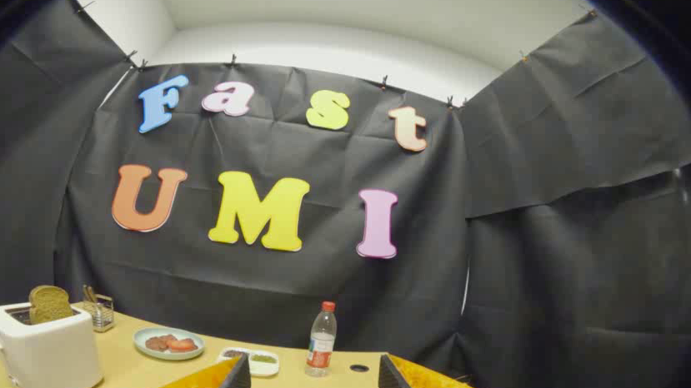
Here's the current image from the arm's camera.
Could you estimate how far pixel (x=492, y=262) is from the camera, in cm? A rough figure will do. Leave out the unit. 90
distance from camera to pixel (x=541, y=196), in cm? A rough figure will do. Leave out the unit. 74
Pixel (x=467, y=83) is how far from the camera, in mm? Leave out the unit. 1439
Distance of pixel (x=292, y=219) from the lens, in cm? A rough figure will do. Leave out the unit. 101
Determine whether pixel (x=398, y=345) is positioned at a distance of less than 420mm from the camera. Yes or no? no
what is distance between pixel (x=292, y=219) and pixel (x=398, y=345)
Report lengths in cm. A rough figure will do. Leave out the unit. 73
